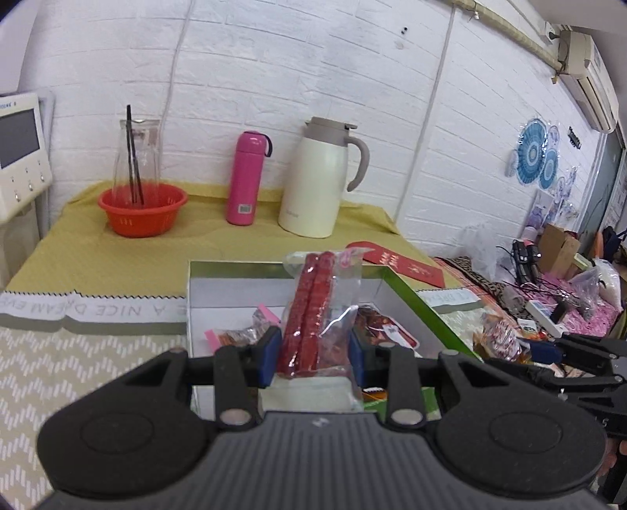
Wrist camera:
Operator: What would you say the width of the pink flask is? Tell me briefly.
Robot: Best guess: 2.5 inches.
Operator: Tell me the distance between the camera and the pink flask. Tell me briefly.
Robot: Its depth is about 22.8 inches.
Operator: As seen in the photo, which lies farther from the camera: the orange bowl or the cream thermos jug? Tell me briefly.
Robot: Probably the cream thermos jug.
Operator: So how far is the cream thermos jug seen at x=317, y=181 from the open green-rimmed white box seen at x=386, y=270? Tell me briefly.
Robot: Roughly 10.7 inches in a straight line.
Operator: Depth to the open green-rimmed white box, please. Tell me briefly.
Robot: Around 16.9 inches.
